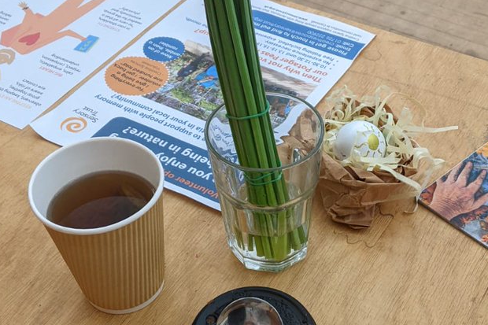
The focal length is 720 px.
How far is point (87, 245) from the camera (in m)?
0.632
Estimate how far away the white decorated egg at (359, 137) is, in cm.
74.7
